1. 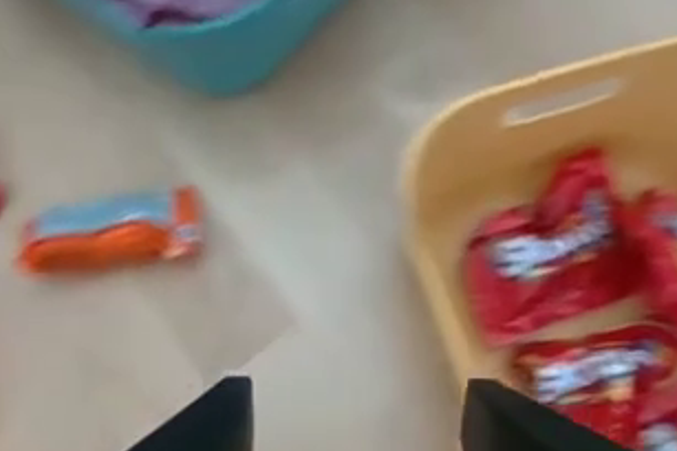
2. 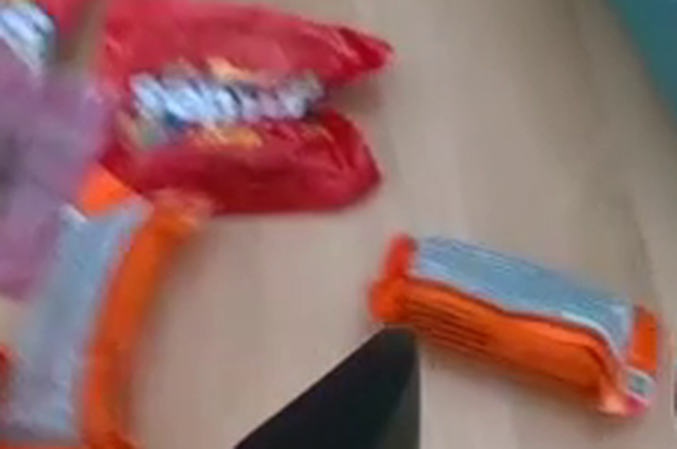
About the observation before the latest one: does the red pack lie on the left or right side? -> Right
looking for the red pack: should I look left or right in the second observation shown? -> Left
